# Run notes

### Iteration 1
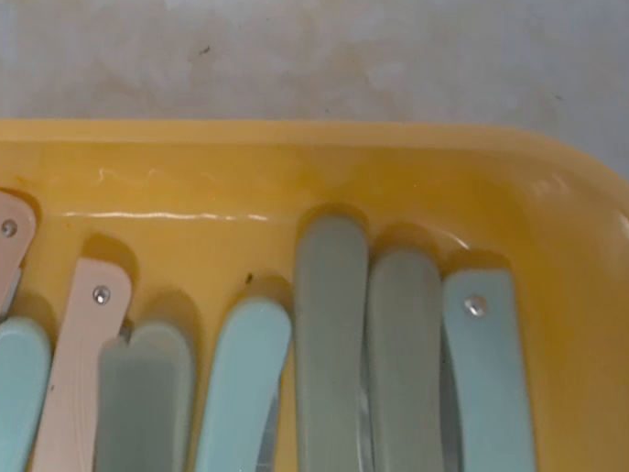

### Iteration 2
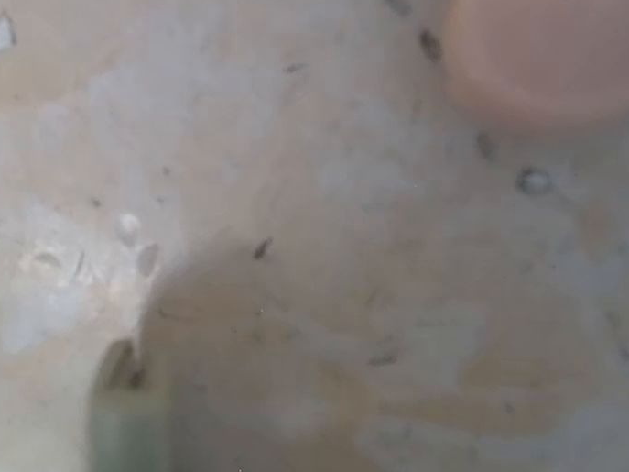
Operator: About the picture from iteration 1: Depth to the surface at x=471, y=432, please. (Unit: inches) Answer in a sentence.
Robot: The surface at x=471, y=432 sits 8.4 inches from the camera.
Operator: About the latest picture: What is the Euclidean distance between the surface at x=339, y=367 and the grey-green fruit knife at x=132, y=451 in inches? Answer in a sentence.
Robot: From the surface at x=339, y=367 to the grey-green fruit knife at x=132, y=451 it is 1.1 inches.

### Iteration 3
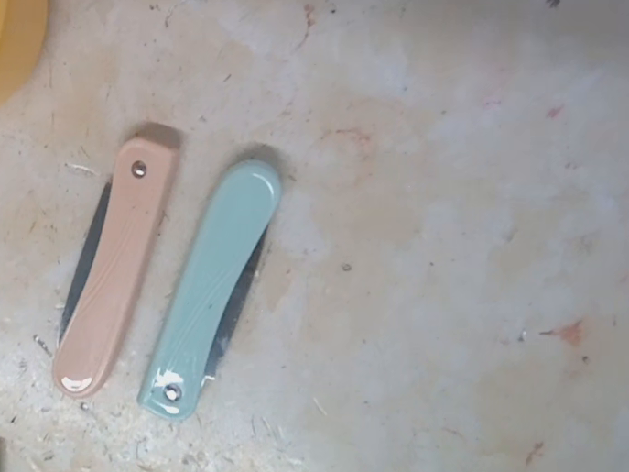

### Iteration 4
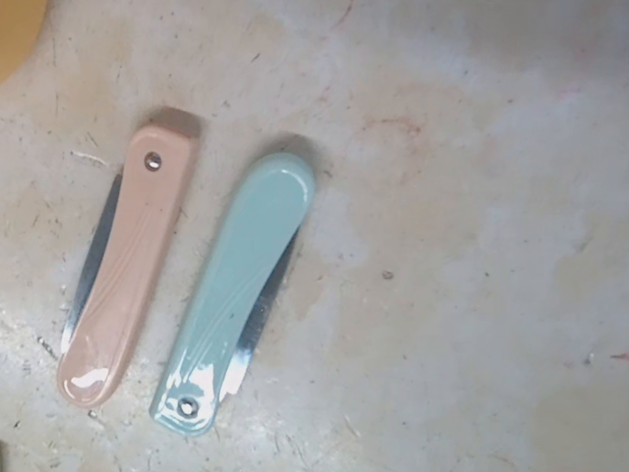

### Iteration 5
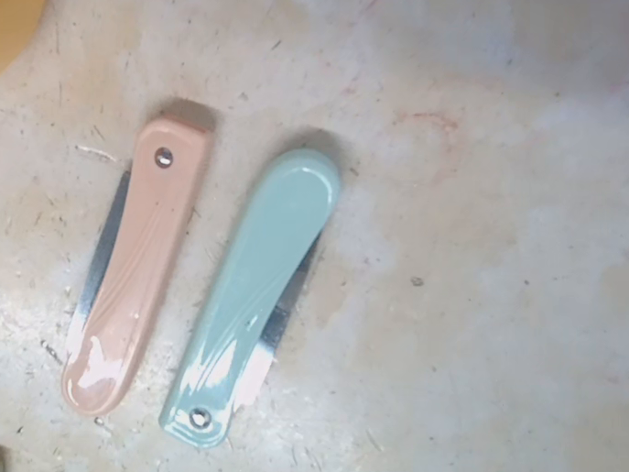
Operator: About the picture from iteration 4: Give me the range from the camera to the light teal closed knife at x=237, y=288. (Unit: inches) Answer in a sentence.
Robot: The distance from the camera to the light teal closed knife at x=237, y=288 comes out to 8.0 inches.
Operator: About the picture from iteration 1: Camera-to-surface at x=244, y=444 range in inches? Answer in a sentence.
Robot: Seen from the camera, the surface at x=244, y=444 lies at a depth of 7.8 inches.
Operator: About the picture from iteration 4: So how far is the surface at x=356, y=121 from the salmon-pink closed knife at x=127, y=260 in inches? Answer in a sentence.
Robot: A string stretched from the surface at x=356, y=121 to the salmon-pink closed knife at x=127, y=260 would measure 3.3 inches.
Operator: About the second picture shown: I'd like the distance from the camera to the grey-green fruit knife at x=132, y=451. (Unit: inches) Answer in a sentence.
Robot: The grey-green fruit knife at x=132, y=451 appears at a camera distance of 3.2 inches.
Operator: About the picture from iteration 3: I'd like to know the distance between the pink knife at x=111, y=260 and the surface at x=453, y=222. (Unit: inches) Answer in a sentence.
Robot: Taking depth into account, the pink knife at x=111, y=260 and the surface at x=453, y=222 are 4.8 inches apart.
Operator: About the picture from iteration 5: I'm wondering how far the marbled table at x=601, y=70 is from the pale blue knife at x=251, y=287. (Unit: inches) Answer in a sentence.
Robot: The real-world distance between the pale blue knife at x=251, y=287 and the marbled table at x=601, y=70 is approximately 4.2 inches.
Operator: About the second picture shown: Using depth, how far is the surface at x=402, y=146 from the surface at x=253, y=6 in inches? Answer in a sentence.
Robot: As the crow flies, the surface at x=402, y=146 to the surface at x=253, y=6 is 0.9 inches.
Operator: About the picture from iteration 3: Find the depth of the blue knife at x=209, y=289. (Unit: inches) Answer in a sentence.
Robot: The camera depth at the blue knife at x=209, y=289 is 8.9 inches.
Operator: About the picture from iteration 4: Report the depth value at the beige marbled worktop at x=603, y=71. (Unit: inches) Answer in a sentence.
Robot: Judging by eye, the beige marbled worktop at x=603, y=71 is 7.8 inches from the camera.
